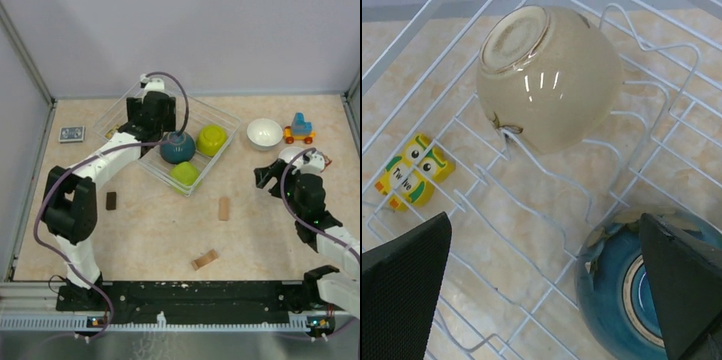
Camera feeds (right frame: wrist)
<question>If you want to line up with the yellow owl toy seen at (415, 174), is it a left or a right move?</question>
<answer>Confirmed: left.</answer>
